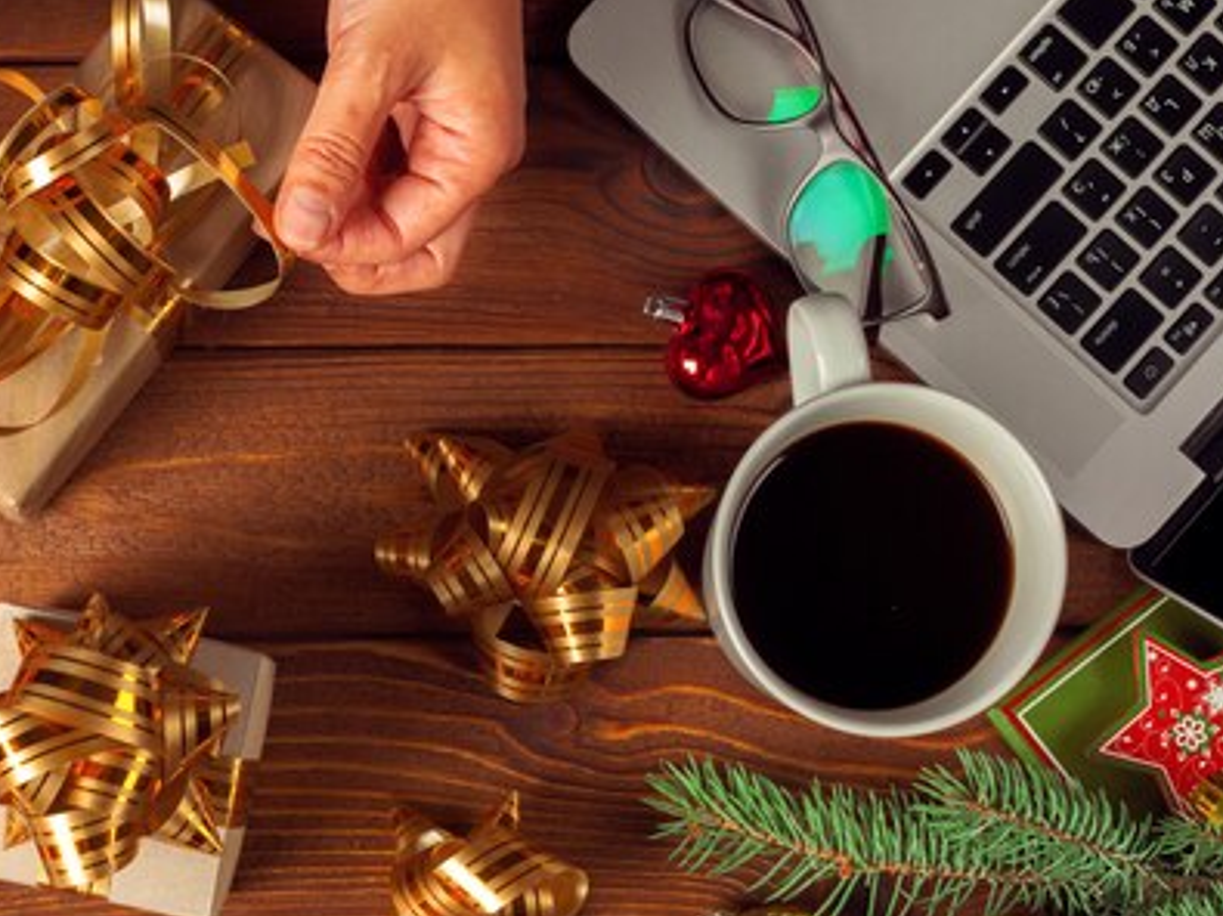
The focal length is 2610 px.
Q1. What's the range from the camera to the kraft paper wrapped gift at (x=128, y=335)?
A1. 0.798 m

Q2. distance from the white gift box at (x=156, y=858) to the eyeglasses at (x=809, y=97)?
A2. 0.312 m

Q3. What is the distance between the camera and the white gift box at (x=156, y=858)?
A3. 0.812 m

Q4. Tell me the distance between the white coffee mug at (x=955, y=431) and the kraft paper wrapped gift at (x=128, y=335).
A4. 0.249 m

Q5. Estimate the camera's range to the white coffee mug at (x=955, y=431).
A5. 0.769 m

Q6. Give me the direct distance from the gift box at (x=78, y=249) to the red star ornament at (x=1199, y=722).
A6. 0.389 m

